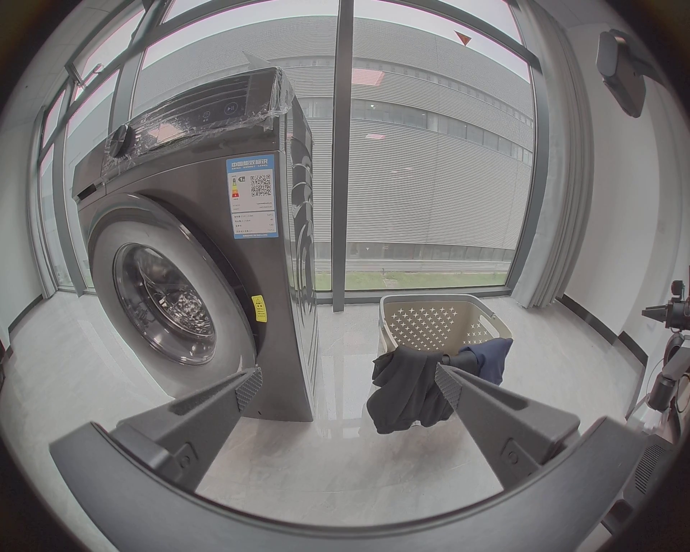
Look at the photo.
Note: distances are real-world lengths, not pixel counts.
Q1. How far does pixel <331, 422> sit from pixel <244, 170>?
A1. 70.3 centimetres

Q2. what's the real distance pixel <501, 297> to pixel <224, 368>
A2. 180.1 centimetres

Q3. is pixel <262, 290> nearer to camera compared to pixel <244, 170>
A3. No

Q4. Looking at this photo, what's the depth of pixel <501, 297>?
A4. 125.5 centimetres

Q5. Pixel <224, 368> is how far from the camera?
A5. 32.2 centimetres

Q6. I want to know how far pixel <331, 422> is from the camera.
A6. 52.2 centimetres

